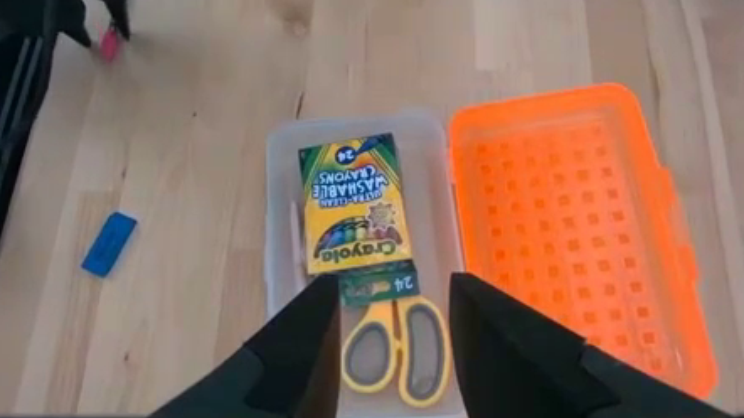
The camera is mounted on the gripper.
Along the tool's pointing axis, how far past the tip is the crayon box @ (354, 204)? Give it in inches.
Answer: To be level with the crayon box @ (354, 204), the gripper must still advance 10.1 inches.
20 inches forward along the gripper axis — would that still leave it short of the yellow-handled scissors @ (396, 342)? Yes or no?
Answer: No
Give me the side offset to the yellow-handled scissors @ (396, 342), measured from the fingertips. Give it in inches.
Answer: Measured sideways from the fingers, the position of the yellow-handled scissors @ (396, 342) is 1.0 inches right.
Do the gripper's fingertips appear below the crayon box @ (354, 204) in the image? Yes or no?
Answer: Yes.
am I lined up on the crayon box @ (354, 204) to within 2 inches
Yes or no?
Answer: No
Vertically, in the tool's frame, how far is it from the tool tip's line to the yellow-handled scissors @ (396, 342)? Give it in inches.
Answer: Relative to where the jaws point in the wrist view, the yellow-handled scissors @ (396, 342) are 6.5 inches down.
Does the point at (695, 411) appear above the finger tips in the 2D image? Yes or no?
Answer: No.
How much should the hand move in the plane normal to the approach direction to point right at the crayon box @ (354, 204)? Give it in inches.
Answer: To center the crayon box @ (354, 204) on the tool axis, the gripper moves 0.1 inches left and 3.1 inches down.
